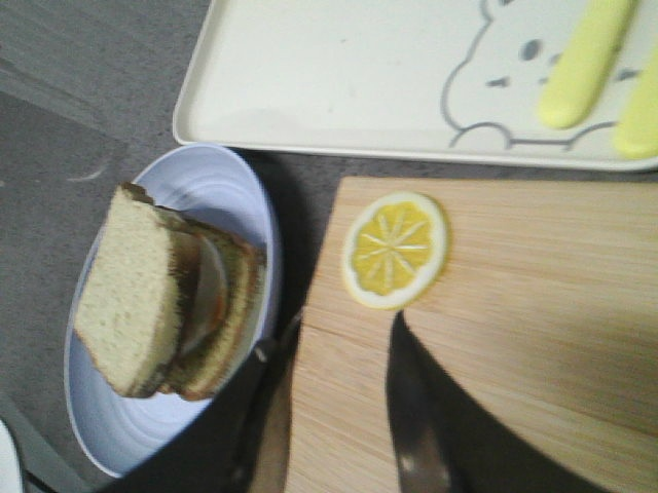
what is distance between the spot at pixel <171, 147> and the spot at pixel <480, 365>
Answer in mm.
Straight line: 333 millimeters.

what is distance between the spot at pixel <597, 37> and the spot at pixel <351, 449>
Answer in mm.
Straight line: 212 millimeters.

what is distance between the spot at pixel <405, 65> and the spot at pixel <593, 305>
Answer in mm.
Straight line: 172 millimeters.

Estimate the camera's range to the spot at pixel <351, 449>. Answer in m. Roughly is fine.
The spot at pixel <351, 449> sits about 0.23 meters away.

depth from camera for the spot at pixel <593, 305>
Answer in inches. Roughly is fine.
It's 7 inches away.

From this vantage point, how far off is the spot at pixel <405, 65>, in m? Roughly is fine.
The camera is 0.29 meters from the spot at pixel <405, 65>.

